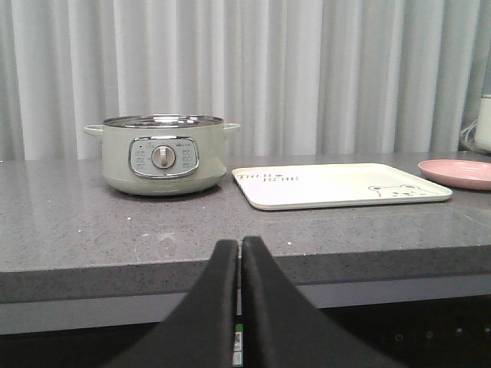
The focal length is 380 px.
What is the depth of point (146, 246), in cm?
49.8
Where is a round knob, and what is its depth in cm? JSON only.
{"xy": [163, 155], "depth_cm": 63.8}
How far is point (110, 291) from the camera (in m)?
0.46
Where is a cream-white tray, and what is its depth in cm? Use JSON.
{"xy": [338, 184], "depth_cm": 77.5}
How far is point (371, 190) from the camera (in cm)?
73.3
